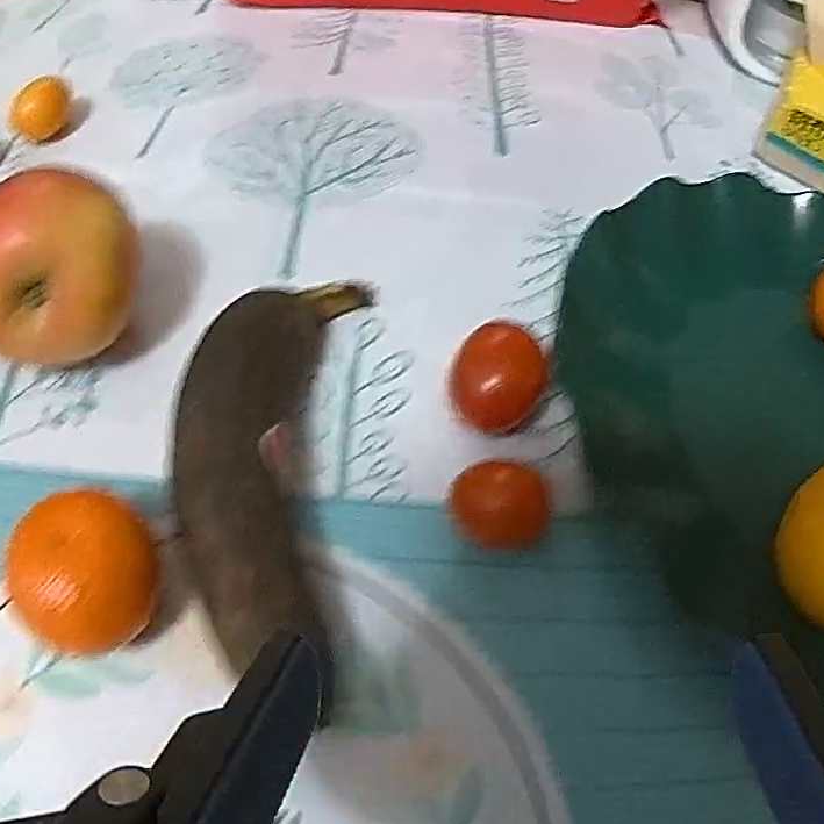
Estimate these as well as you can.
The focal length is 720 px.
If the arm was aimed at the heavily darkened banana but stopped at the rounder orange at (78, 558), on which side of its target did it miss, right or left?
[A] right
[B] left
B
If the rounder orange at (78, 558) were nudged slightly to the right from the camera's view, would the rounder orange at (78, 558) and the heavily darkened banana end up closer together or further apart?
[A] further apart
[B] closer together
B
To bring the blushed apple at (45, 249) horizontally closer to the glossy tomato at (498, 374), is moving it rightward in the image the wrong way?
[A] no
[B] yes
A
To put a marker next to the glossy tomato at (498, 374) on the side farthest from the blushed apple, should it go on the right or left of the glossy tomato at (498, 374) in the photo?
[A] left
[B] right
B
